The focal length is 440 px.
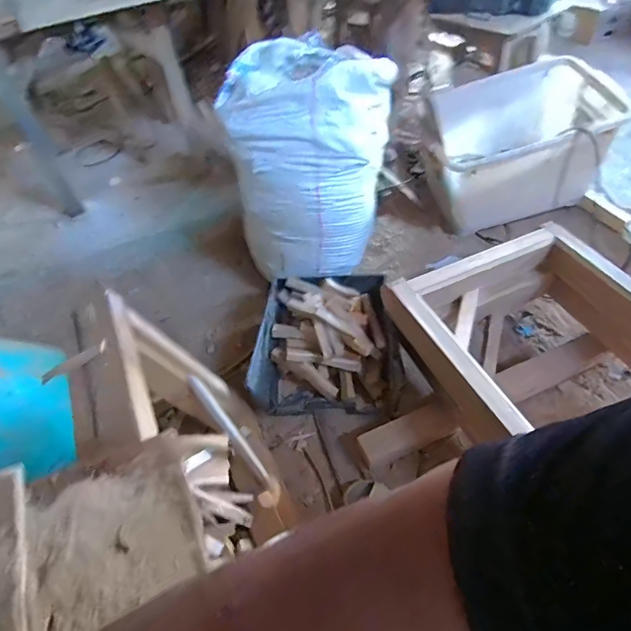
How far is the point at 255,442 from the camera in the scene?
118.0 cm

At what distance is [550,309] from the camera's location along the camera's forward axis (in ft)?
4.747

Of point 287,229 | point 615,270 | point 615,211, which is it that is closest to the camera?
point 615,270

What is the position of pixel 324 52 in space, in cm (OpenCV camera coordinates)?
(2.6, -78.7, 132.4)

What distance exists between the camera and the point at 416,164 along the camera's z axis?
6.731 feet

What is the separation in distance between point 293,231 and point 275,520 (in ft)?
2.729

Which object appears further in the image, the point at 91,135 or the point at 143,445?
the point at 91,135

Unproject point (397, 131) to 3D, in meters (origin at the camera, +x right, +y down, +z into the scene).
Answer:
(0.374, -0.838, 2.018)

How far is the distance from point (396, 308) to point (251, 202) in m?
0.554

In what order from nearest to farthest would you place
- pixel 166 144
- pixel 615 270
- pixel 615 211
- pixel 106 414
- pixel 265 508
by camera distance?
1. pixel 106 414
2. pixel 265 508
3. pixel 615 270
4. pixel 615 211
5. pixel 166 144

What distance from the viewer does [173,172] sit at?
6.288 feet

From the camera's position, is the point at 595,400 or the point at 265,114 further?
the point at 595,400

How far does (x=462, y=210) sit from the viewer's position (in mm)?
1617

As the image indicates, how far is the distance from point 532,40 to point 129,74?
1.811m

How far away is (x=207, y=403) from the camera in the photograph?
42.96 inches

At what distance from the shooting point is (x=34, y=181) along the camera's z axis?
69.32 inches

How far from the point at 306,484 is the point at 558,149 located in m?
1.263

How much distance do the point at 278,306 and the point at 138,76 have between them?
1.574 metres

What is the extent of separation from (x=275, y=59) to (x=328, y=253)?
58.6cm

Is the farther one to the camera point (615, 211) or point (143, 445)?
point (615, 211)

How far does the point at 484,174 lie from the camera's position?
1446 millimetres

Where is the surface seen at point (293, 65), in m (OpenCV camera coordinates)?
(-0.065, -0.726, 1.285)

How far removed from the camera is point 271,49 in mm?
1271
